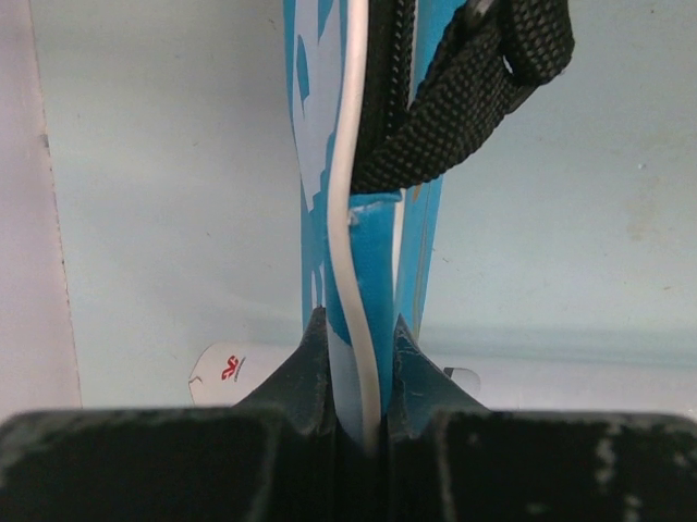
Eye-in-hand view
Please tell me the depth of point column 25, row 359 as seen from the camera.
A: 56.2 cm
B: 33.9 cm
=> A
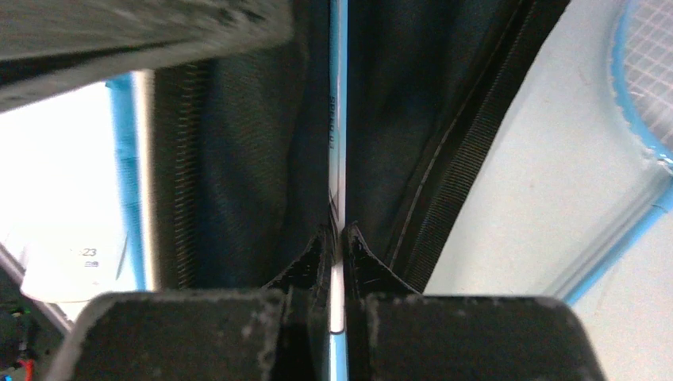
Please tell me the depth of point column 512, row 132 as seen from the camera.
A: 6.1 cm
B: 48.2 cm
C: 12.2 cm
D: 24.2 cm
=> D
